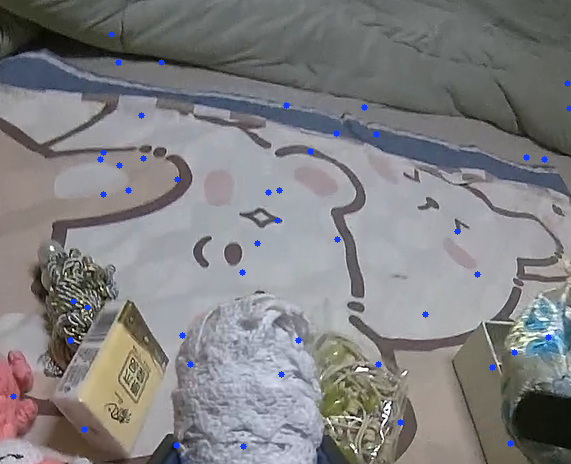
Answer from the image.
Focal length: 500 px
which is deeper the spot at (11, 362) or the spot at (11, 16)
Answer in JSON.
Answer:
{"answer": "spot at (11, 16)"}
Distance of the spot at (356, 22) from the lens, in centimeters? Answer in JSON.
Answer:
{"answer_cm": 74.2}
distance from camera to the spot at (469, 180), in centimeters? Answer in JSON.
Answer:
{"answer_cm": 62.8}
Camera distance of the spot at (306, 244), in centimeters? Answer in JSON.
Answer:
{"answer_cm": 43.5}
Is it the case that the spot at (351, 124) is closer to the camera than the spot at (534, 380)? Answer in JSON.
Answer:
{"answer": false}
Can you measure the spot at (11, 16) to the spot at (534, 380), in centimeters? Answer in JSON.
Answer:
{"answer_cm": 70.1}
